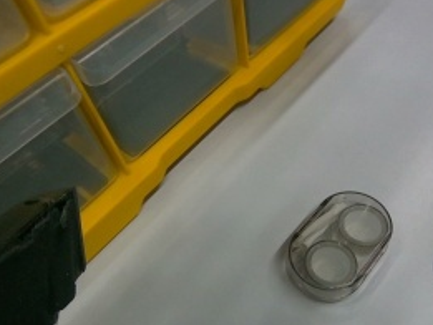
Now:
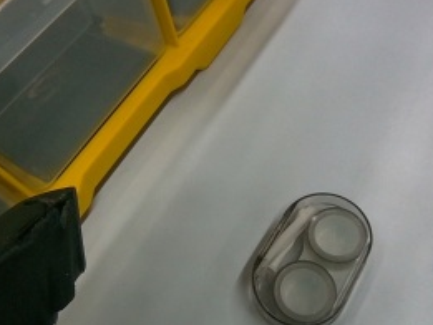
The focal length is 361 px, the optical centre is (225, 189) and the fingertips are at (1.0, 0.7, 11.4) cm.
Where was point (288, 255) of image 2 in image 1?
[320, 236]
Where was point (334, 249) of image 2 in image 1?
[359, 235]
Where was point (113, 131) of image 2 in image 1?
[188, 126]
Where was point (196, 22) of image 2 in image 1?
[265, 50]
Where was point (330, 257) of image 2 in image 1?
[355, 241]
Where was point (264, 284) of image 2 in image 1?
[298, 254]
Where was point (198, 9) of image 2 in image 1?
[267, 40]
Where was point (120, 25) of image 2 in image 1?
[203, 46]
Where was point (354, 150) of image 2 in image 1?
[385, 164]
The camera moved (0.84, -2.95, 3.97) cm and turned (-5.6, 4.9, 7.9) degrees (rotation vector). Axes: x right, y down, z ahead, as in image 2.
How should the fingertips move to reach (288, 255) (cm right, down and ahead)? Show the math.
Same point in image 1: (320, 236)
Lens distortion: small
Corrected for the turn = (320, 236) rotated by (5.6, -4.9, -7.9) degrees = (290, 189)
Disparity in y = 189 - 255 = -66 px
Pixels from centre = 189 - 189 = 0 px
Depth = (focal length * move down - pixels from centre * move ahead) / disparity = (361 * (-2.95) - 0 * 3.97) / (-66) = (-1064.95 - 0) / (-66) = -1064.95 / (-66) = 16.1 cm
Right of the camera = (x - centre x) * depth / focal length = (288 - 225) * 16.1 / 361 = 2.8 cm
Down from the camera = (y - centre y) * depth / focal length = (255 - 189) * 16.1 / 361 = 2.9 cm
From the fingertips = (right, down, depth) - fingertips = (2.8, 2.9, 16.1) - (1.0, 0.7, 11.4) = (1.8, 2.2, 4.7) cm
Would the fingertips close on that exact spot? no
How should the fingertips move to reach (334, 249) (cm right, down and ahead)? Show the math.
Same point in image 1: (359, 235)
Lens distortion: small
Corrected for the turn = (359, 235) rotated by (5.6, -4.9, -7.9) degrees = (327, 183)
Disparity in y = 183 - 249 = -66 px
Pixels from centre = 183 - 189 = -6 px
Depth = (focal length * move down - pixels from centre * move ahead) / disparity = (361 * (-2.95) - (-6) * 3.97) / (-66) = (-1064.95 - (-23.82)) / (-66) = -1041.13 / (-66) = 15.8 cm
Right of the camera = (x - centre x) * depth / focal length = (334 - 225) * 15.8 / 361 = 4.8 cm
Down from the camera = (y - centre y) * depth / focal length = (249 - 189) * 15.8 / 361 = 2.6 cm
From the fingertips = (right, down, depth) - fingertips = (4.8, 2.6, 15.8) - (1.0, 0.7, 11.4) = (3.8, 1.9, 4.4) cm
Would the fingertips close on that exact spot? no
